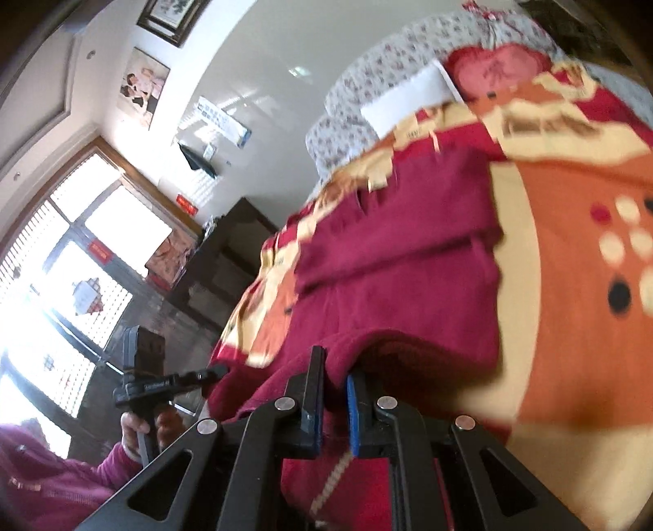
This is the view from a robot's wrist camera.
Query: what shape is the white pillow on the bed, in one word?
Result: rectangular
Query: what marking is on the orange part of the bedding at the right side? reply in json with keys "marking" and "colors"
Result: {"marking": "dots", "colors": ["cream", "red", "black"]}
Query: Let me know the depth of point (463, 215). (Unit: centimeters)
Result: ~24.0 cm.
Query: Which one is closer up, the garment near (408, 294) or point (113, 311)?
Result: The garment near (408, 294).
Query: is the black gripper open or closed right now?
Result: open, with a small gap
